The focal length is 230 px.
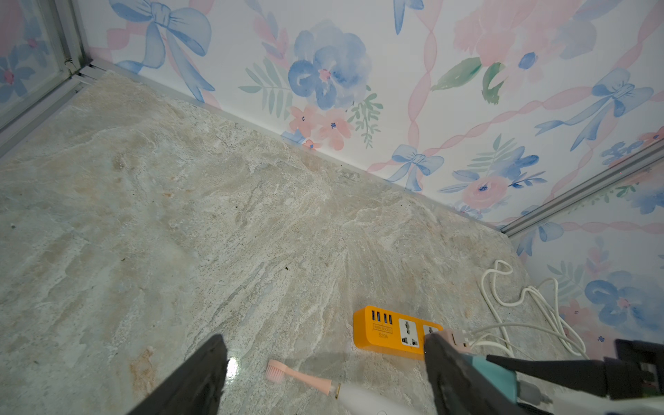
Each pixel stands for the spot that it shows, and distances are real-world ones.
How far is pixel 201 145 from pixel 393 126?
39.2 cm

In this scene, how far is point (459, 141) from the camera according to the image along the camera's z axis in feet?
1.838

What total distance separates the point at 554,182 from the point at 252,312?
0.872 meters

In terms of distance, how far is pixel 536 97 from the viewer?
0.489 m

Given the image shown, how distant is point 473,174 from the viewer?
0.643 metres

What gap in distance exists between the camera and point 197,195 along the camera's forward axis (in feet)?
1.116

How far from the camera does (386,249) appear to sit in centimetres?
47.1

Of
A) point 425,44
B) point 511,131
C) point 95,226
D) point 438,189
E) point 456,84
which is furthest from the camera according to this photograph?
point 438,189

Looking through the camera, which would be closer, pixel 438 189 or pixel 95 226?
pixel 95 226

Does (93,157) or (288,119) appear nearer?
(93,157)

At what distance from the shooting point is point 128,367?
21.8 centimetres

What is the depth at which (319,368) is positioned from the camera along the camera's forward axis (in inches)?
11.61

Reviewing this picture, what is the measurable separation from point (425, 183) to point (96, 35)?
73.8 cm

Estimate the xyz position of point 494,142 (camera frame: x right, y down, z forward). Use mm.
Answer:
(409, -158, 567)

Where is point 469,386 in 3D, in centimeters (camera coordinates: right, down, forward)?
(4.1, 4.7, 6.7)

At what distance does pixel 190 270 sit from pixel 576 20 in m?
0.702

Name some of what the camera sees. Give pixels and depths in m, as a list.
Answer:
- orange power strip (387, 332): 0.334 m

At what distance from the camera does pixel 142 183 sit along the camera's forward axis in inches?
12.30
